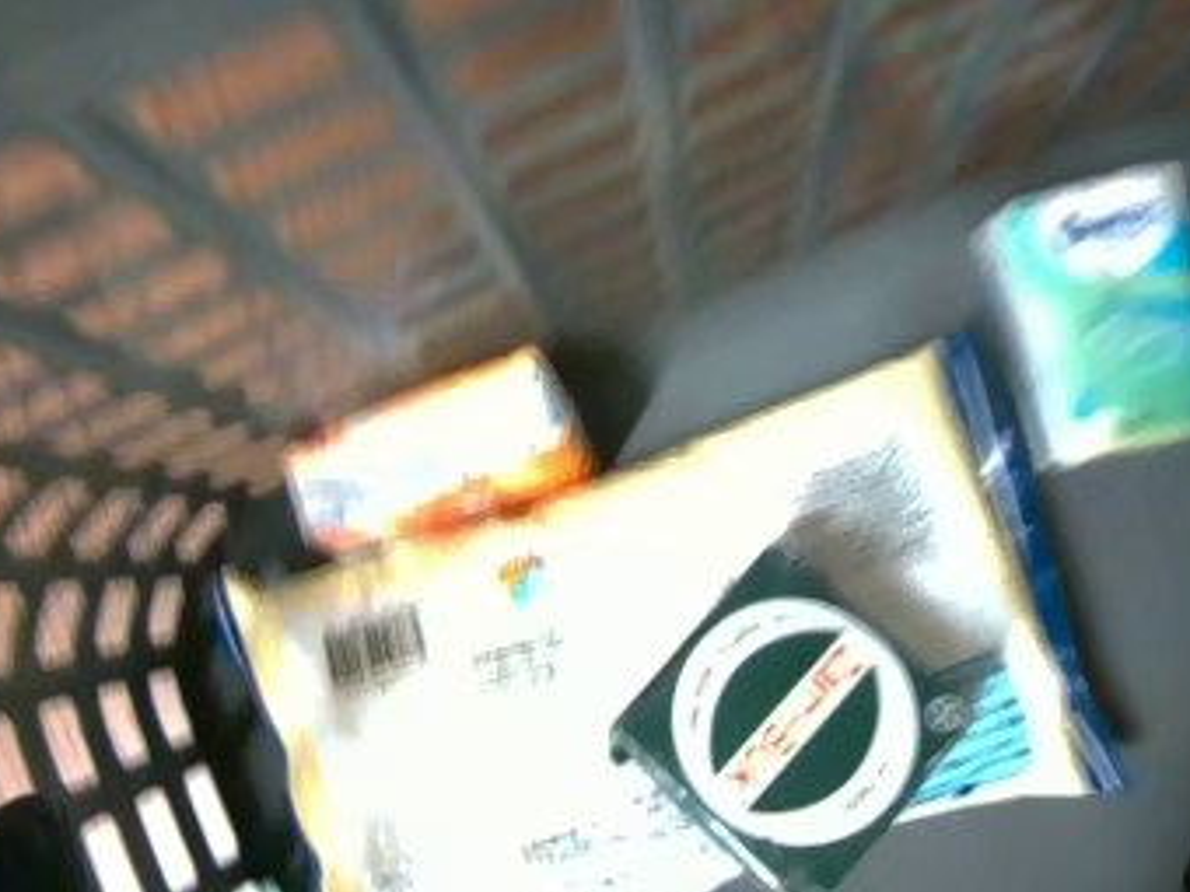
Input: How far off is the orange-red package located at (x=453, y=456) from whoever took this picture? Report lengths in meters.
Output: 0.284 m
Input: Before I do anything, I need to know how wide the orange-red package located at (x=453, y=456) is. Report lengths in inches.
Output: 1.4 in
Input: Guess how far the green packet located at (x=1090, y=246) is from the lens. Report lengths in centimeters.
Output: 30.9 cm
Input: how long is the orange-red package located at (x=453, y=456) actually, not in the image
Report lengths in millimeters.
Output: 74 mm
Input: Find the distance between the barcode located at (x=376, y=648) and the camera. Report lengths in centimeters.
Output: 29.1 cm
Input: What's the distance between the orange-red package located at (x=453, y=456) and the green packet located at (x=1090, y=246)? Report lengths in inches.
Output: 7.1 in
